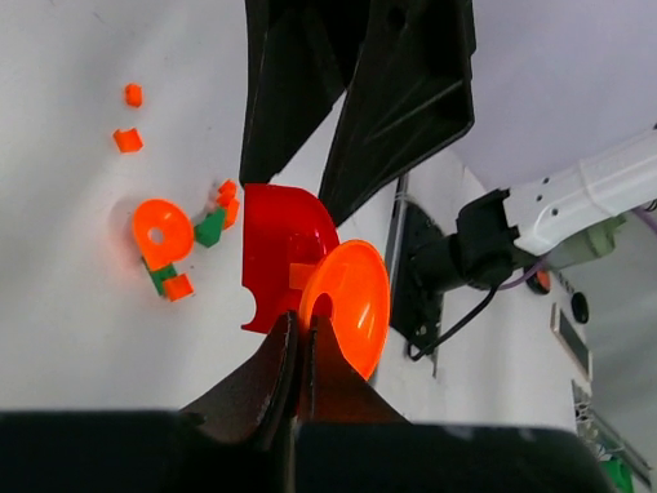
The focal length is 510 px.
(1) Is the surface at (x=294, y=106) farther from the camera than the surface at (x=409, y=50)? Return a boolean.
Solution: True
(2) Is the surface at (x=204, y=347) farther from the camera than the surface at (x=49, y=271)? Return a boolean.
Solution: True
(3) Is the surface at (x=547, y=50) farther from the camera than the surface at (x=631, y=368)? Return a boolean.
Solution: False
